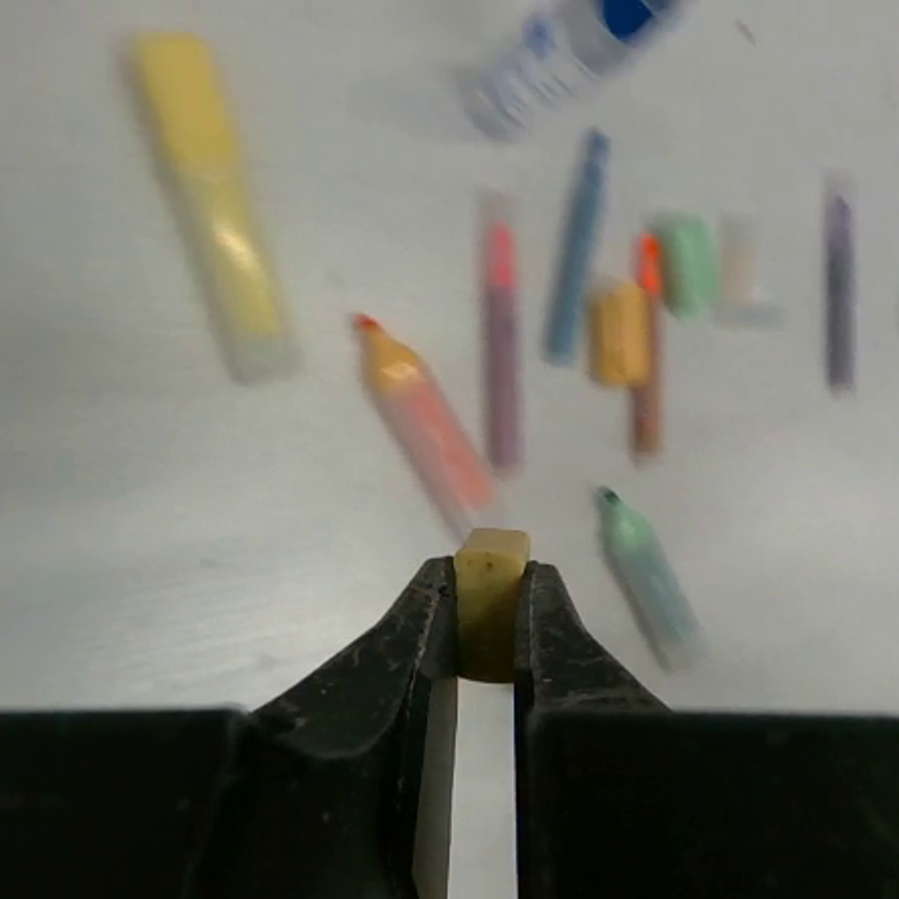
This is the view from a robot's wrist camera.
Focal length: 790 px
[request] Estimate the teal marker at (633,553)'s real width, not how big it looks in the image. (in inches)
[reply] Roughly 0.9 in.
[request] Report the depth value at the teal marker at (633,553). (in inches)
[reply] Estimated at 14.6 in.
